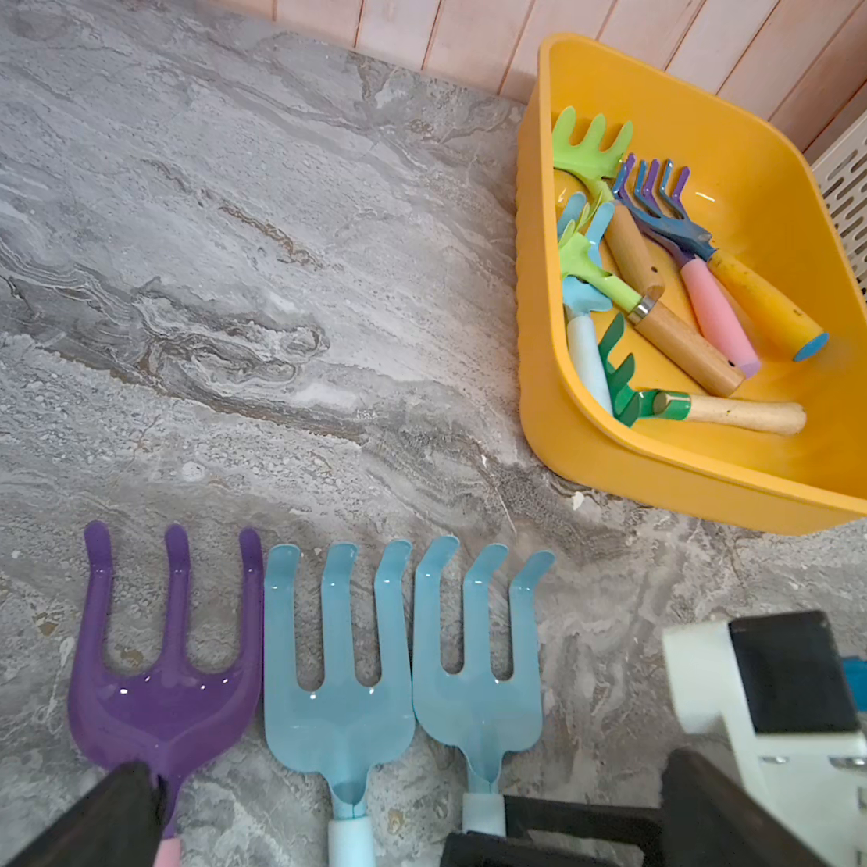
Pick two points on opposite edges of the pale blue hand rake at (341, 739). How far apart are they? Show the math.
True size ≈ 6.0 cm
Opposite edges: (267, 741), (410, 738)
Size in the image = √((410 − 267)² + (741 − 738)²) = 143 px
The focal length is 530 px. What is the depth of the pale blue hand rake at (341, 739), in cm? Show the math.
Depth = focal length × true size ÷ size in the image = 530 × 6.0 ÷ 143 = 22.2 cm
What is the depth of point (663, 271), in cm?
41.9
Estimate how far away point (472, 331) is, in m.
0.342
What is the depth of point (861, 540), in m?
0.367
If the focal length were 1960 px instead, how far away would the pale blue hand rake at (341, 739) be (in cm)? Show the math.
Depth = focal length × true size ÷ size in the image = 1960 × 6.0 ÷ 143 = 82.2 cm
